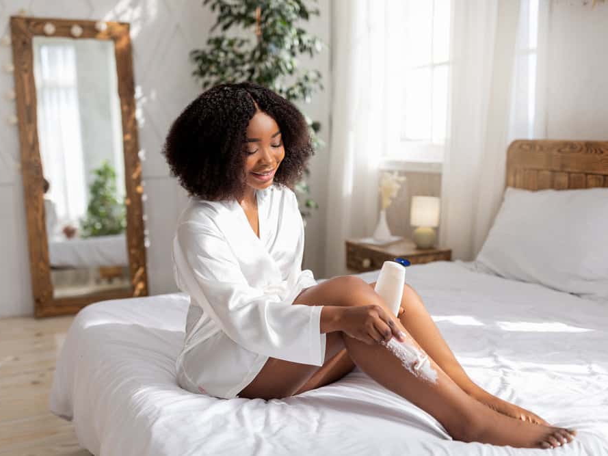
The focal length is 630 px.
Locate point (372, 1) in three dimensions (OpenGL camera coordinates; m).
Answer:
(0.41, 1.37, -3.79)

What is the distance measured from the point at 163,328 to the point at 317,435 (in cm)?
92

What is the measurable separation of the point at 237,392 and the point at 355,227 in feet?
8.94

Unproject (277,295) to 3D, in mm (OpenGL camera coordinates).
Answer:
(-68, -173, -1601)

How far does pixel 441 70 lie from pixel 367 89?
1.67ft

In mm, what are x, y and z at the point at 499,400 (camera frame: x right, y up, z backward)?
(424, -374, -1369)

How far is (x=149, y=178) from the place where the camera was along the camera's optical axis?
4020mm

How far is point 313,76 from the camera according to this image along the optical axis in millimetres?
4269

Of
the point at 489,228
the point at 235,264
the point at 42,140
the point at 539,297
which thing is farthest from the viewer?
the point at 42,140

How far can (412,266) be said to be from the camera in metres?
2.83

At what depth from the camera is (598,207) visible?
2.40 m

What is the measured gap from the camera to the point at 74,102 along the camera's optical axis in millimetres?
3770

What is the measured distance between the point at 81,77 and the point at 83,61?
95 mm

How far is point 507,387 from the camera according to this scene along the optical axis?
1.52m

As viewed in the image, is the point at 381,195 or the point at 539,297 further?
the point at 381,195

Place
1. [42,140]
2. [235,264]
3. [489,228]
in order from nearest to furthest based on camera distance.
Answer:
[235,264]
[489,228]
[42,140]

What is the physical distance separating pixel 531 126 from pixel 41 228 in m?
2.79

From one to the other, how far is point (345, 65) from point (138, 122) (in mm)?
1357

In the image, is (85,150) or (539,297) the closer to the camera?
(539,297)

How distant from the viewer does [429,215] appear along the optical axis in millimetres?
3275

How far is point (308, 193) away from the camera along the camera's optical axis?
13.7 feet

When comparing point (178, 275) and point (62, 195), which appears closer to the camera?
point (178, 275)

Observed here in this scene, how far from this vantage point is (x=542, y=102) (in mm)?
2848
